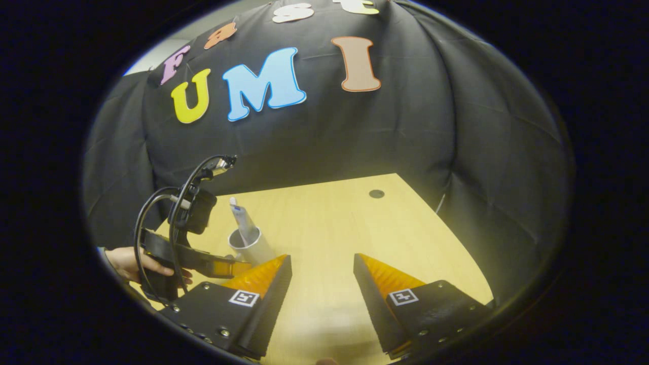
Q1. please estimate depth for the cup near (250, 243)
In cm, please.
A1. roughly 26.1 cm

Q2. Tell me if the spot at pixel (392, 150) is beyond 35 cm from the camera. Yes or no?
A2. yes

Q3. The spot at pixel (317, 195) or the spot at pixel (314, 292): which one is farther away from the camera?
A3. the spot at pixel (317, 195)

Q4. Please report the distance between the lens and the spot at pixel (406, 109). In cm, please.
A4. roughly 48.6 cm

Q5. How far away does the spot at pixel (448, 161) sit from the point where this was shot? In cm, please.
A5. roughly 54.1 cm

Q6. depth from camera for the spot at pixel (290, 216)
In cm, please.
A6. roughly 48.9 cm

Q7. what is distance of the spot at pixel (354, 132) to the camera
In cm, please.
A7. roughly 56.0 cm

